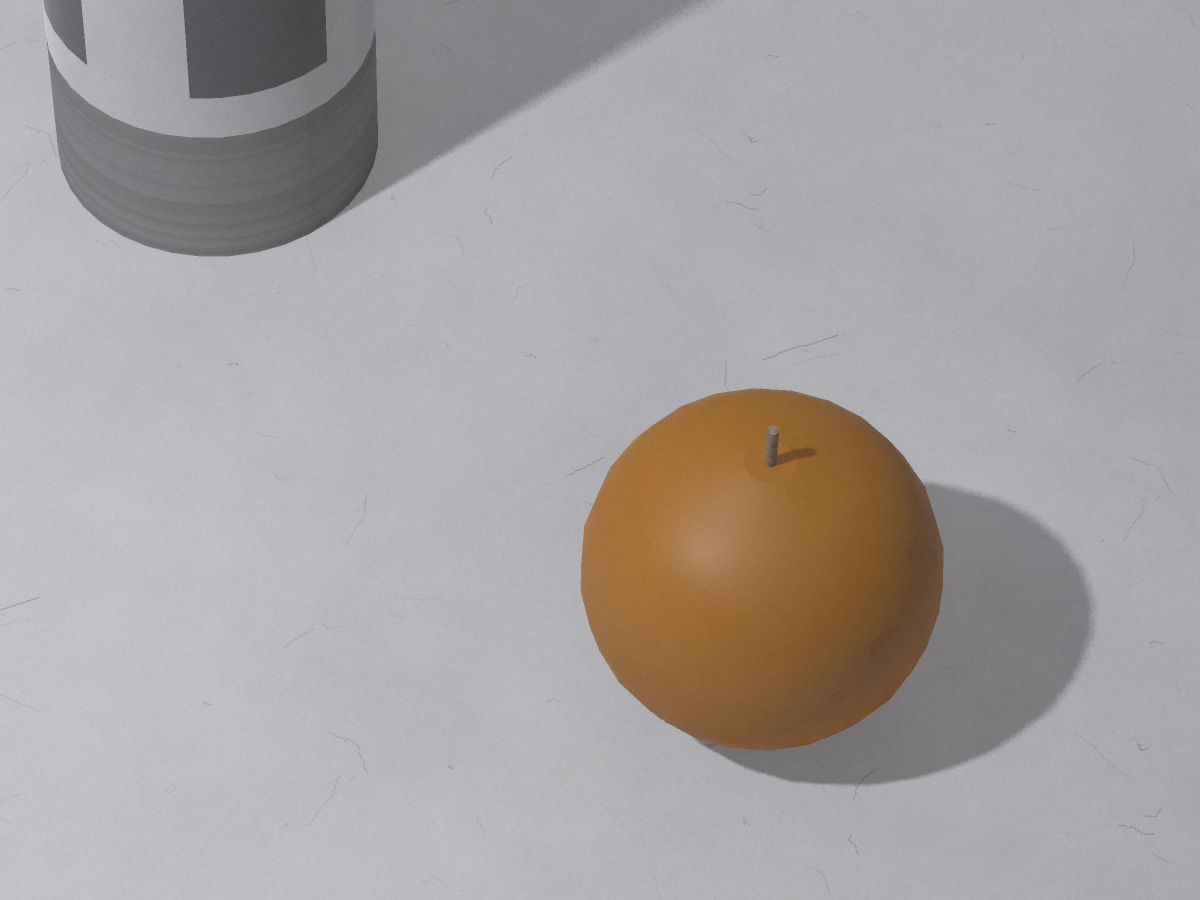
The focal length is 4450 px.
Depth-wise, of the spot at pixel column 973, row 184 and the spot at pixel column 882, row 562, the nearer is the spot at pixel column 882, row 562.
The spot at pixel column 697, row 106 is at a depth of 106.9 cm.
The spot at pixel column 77, row 4 has a depth from the camera of 98.7 cm.
As far as I can tell, the spot at pixel column 788, row 679 is 90.4 cm from the camera.
In this image, the depth of the spot at pixel column 788, row 405 is roughly 92.3 cm.
